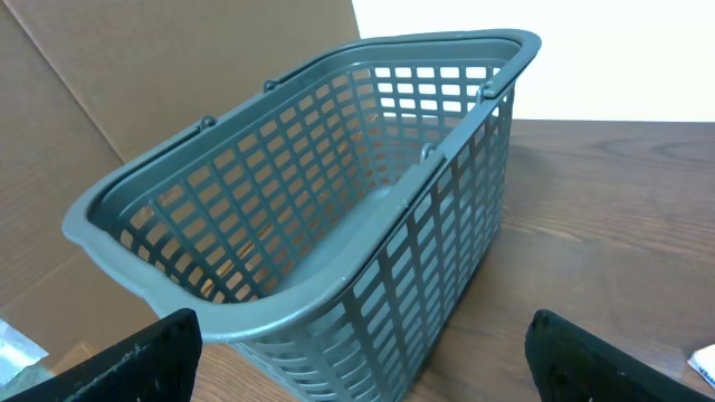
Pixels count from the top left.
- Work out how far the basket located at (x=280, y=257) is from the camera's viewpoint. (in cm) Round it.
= 53
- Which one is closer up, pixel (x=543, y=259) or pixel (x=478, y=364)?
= pixel (x=478, y=364)
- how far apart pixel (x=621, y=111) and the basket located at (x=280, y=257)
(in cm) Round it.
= 68
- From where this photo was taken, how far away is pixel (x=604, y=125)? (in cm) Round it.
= 68
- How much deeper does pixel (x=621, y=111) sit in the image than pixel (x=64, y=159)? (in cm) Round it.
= 25
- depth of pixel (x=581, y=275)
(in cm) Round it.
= 45
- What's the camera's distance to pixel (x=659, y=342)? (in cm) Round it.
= 37
